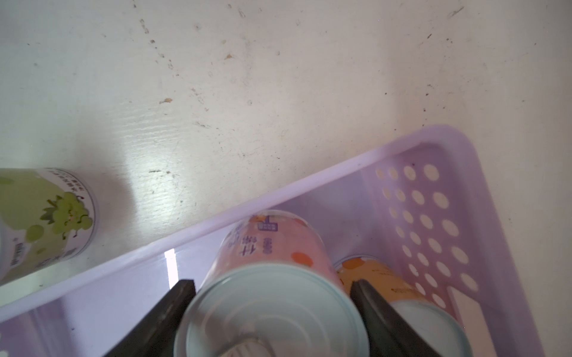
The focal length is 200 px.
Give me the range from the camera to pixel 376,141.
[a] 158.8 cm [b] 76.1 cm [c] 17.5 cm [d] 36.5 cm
c
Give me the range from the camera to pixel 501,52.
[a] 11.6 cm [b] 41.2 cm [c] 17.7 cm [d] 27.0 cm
c
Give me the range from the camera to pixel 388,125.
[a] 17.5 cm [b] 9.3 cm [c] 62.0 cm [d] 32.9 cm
a
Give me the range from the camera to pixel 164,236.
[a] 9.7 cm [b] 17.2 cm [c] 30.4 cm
b
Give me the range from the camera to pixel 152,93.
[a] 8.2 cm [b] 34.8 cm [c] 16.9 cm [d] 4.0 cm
c
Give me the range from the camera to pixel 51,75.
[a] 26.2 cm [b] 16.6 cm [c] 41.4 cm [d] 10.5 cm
b
